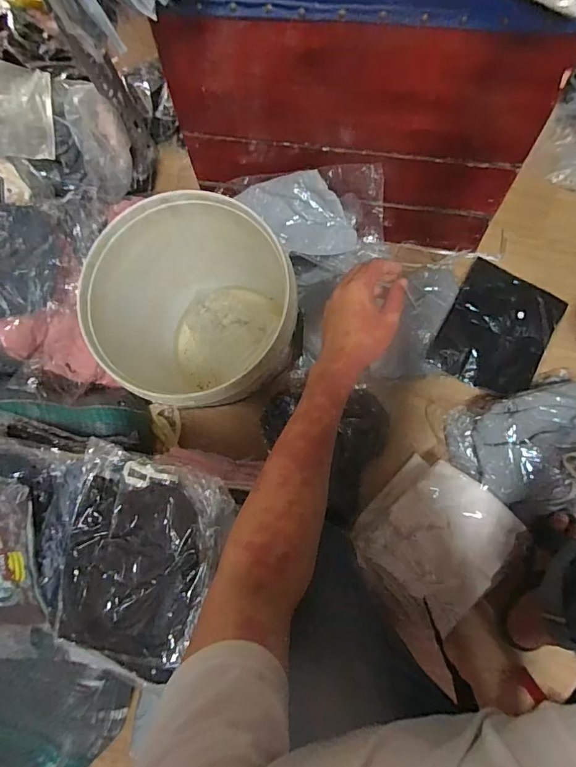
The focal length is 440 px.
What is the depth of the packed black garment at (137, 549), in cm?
58.2
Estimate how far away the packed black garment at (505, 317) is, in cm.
89.3
